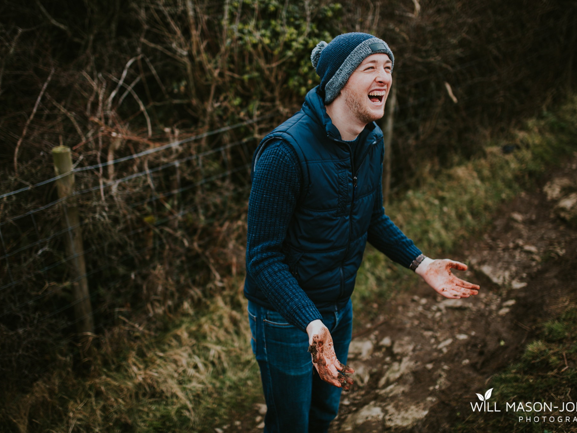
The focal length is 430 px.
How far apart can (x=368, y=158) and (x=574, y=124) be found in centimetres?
463

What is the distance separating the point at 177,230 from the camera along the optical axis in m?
3.53

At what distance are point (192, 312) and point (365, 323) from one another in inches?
56.7

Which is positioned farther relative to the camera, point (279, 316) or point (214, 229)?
point (214, 229)

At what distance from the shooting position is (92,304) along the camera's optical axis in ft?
11.1

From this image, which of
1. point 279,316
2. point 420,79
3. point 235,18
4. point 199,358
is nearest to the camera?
point 279,316

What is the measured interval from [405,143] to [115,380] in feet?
12.1

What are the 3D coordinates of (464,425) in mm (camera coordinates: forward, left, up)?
(2451, -1014, -1199)

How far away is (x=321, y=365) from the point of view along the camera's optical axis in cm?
148

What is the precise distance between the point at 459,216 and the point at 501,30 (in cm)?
259

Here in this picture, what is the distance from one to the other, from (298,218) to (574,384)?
188cm

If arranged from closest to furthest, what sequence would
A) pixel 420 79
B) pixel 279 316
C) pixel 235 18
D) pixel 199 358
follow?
pixel 279 316
pixel 199 358
pixel 235 18
pixel 420 79

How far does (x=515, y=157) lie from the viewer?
4924 mm

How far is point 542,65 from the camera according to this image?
18.2ft

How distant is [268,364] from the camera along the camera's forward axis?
187 cm

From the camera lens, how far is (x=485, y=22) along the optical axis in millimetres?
5159

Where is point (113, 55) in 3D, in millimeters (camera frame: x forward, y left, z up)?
(4198, 1716, 1578)

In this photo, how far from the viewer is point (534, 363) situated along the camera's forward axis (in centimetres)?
261

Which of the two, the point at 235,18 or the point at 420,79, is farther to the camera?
the point at 420,79

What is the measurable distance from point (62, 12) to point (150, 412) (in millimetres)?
3929

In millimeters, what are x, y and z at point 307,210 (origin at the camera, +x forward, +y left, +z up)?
(1696, -76, 24)

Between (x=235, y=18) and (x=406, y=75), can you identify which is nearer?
(x=235, y=18)

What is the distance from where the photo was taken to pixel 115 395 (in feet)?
9.36
